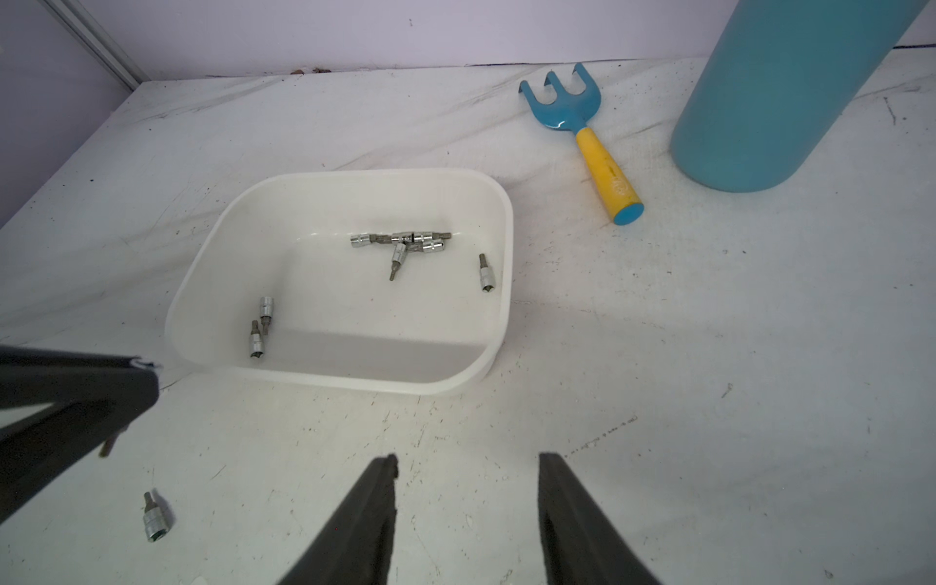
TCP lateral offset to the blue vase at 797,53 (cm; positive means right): +20
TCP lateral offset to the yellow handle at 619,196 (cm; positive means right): +13
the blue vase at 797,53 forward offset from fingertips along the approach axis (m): 0.18
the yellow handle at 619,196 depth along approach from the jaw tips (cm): 22
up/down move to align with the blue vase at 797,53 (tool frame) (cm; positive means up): +12
